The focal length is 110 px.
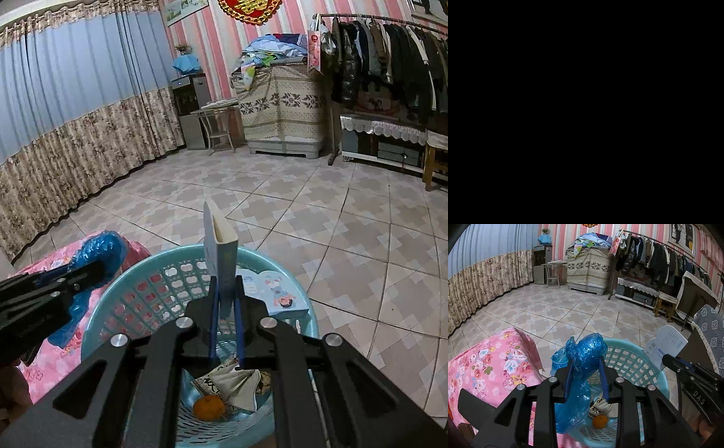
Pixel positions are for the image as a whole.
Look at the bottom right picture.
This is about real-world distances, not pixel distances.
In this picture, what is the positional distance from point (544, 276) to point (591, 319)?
1832 millimetres

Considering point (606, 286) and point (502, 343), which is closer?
point (502, 343)

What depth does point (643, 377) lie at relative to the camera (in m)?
0.246

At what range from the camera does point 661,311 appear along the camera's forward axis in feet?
5.117

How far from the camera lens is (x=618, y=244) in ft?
3.784

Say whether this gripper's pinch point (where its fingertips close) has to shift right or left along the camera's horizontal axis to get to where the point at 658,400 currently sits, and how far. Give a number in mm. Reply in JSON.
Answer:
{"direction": "right", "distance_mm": 49}

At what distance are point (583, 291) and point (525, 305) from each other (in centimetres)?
109.5

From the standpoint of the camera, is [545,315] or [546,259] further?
[546,259]

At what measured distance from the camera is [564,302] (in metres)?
1.502

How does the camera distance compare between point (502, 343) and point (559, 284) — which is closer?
point (502, 343)

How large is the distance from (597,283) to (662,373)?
5.954ft

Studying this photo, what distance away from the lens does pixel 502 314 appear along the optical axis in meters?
1.173

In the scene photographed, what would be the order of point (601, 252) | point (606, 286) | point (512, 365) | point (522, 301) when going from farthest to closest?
point (606, 286), point (522, 301), point (601, 252), point (512, 365)

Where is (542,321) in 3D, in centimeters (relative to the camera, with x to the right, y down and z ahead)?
(-49.3, -14.5, 112.3)

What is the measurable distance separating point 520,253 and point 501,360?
2.669 meters

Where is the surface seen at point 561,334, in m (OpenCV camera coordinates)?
(-0.233, 0.005, 0.986)

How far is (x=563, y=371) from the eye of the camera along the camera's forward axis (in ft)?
0.288

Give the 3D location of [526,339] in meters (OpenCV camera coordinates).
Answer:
(-0.242, 0.022, 0.386)

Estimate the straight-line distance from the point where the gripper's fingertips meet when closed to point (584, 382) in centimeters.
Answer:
3.1

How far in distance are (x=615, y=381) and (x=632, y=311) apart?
165.9cm

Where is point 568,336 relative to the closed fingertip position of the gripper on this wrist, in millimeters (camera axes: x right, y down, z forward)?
(-156, -8, 843)

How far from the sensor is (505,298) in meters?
1.616

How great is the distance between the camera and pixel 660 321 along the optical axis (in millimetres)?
1410

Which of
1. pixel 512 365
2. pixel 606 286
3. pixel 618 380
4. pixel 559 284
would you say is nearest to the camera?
pixel 618 380

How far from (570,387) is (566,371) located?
1.4 cm

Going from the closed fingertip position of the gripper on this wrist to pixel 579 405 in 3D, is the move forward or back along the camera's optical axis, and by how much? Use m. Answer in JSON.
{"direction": "back", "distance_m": 0.041}

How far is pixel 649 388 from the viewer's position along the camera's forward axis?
0.061m
